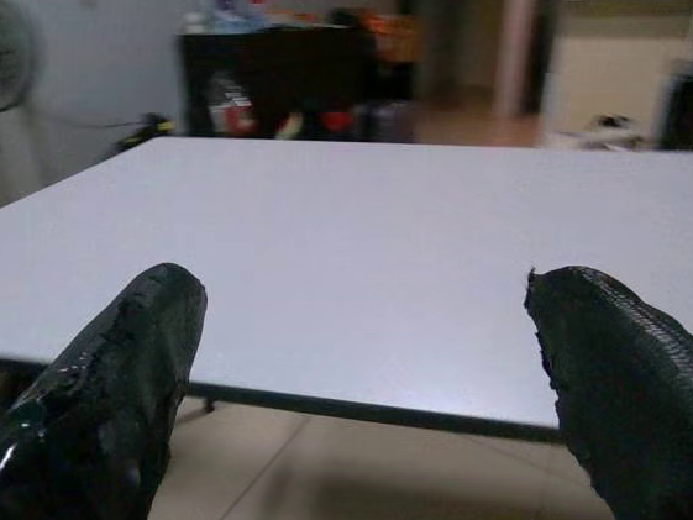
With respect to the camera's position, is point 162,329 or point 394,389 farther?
point 394,389

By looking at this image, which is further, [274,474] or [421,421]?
[274,474]

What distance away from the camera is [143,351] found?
7.3 cm

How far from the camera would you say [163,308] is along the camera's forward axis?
0.264 feet

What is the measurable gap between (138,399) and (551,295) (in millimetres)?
71

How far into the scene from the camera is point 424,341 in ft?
1.179

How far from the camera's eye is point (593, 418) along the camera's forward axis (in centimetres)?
7.9

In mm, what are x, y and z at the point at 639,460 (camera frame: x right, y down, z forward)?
(40, 27, 70)

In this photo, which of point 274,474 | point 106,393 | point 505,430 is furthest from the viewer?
point 274,474

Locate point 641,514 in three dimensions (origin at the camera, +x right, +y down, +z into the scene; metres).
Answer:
(0.040, 0.035, 0.070)

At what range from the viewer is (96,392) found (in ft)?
0.206

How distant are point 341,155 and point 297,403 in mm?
598

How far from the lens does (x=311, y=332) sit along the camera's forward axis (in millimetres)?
372

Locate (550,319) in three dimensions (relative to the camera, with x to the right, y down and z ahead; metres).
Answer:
(0.037, 0.011, 0.091)

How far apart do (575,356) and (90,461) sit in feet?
0.239

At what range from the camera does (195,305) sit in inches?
3.66

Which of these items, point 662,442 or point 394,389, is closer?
point 662,442

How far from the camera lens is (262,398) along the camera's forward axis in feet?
1.052

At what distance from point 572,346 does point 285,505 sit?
0.944 m

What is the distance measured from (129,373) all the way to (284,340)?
0.300 meters

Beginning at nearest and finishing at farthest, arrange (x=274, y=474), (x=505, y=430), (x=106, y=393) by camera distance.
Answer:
(x=106, y=393), (x=505, y=430), (x=274, y=474)

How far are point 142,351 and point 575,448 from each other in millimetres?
72

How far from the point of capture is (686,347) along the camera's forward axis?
70mm
